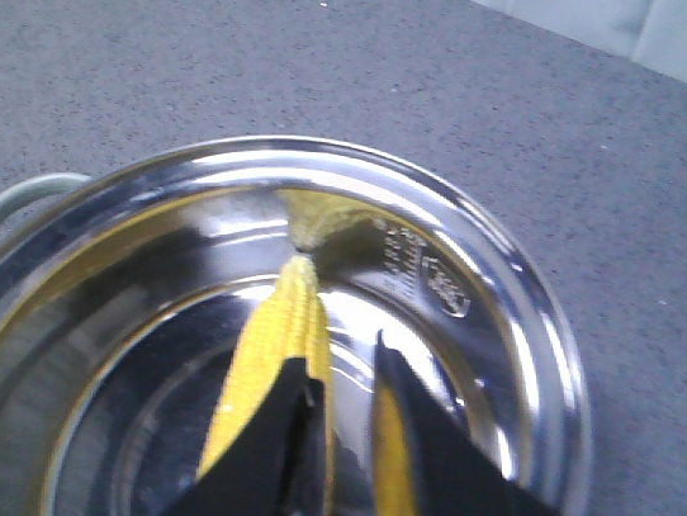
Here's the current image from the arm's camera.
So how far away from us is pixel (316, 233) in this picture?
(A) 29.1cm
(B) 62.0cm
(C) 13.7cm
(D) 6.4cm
(A)
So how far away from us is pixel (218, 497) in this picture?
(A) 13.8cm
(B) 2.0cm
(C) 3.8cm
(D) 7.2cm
(D)
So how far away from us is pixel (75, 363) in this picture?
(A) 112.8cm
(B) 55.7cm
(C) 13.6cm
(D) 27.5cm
(D)
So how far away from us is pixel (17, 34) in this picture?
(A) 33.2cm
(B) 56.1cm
(B)
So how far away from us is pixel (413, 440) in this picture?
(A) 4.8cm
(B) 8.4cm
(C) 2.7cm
(B)
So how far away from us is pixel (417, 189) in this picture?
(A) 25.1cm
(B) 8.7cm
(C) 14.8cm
(A)
